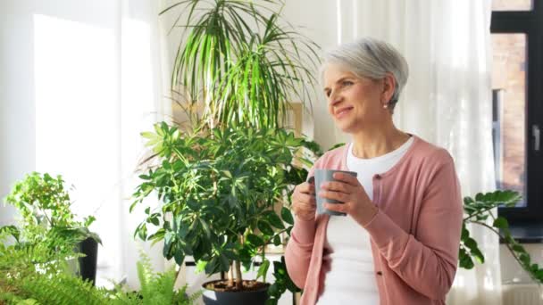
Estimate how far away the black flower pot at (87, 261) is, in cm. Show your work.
Edge pixels: (89, 237), (86, 280)
True size: about 15.0 cm
Size in the image = sqrt((89 - 86)^2 + (280 - 237)^2) = 43 px
Focal length: about 710 px
Distance = focal length * true size / size in the image = 710 * 15.0 / 43 = 247.7 cm
